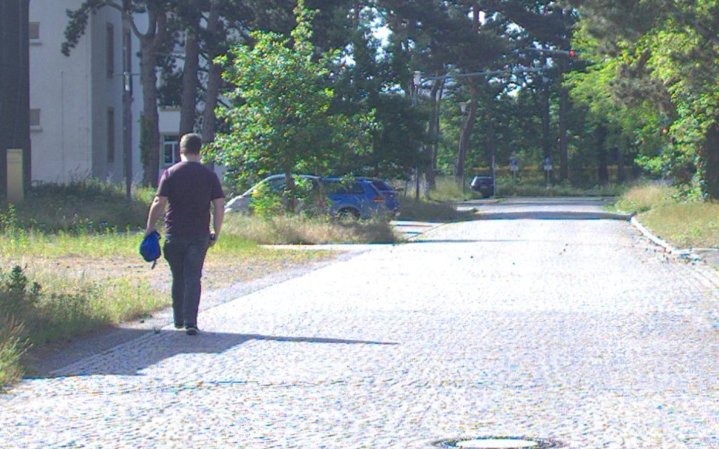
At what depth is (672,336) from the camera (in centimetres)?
2450

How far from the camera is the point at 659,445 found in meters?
14.9

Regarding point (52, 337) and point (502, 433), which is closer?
point (502, 433)

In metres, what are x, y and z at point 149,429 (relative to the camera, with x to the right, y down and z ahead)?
(-1.25, 1.21, 15.81)

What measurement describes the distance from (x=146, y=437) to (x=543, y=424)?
2.48 m

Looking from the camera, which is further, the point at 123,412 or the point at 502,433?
the point at 123,412

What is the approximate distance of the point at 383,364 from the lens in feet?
66.4

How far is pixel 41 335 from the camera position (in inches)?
841

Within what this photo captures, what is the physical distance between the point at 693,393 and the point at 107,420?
4.41m

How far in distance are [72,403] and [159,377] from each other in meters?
1.78

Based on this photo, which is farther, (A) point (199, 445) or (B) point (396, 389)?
(B) point (396, 389)

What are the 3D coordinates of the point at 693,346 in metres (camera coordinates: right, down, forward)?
(2.91, 1.06, 23.02)

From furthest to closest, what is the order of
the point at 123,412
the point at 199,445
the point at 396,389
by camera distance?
the point at 396,389 → the point at 123,412 → the point at 199,445

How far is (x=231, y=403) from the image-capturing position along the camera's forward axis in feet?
57.0

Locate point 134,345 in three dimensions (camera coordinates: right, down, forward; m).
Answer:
(-1.91, 1.02, 22.55)

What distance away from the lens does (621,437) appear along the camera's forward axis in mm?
15361

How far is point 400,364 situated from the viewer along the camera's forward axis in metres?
20.2

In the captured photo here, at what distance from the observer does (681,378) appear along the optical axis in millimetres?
19527

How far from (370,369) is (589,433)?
4.34 metres

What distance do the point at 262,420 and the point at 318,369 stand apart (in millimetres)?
3464

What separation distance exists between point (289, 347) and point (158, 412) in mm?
5612

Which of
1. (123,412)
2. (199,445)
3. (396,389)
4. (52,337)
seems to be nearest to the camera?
(199,445)

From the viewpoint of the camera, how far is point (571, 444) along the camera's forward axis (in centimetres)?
1489
